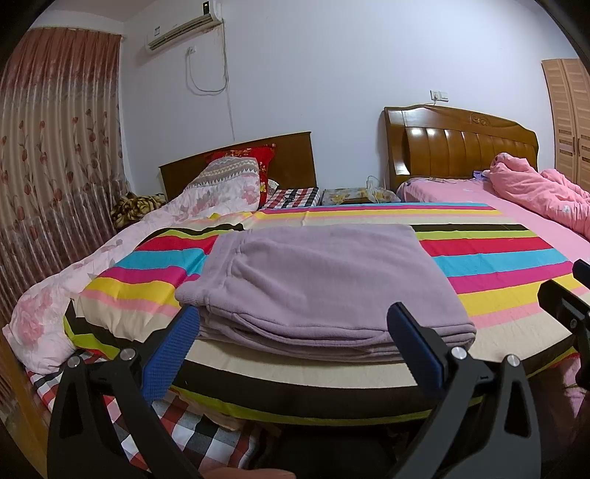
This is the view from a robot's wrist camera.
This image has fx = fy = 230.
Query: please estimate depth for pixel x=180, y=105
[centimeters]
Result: 167.1 cm
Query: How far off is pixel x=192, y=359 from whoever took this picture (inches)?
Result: 8.3 in
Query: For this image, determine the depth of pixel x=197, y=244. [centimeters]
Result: 46.0 cm
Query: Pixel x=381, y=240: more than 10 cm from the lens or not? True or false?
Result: true
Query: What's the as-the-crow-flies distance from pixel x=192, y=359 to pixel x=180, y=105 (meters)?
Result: 2.238 m
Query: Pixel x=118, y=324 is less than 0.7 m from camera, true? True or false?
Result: true
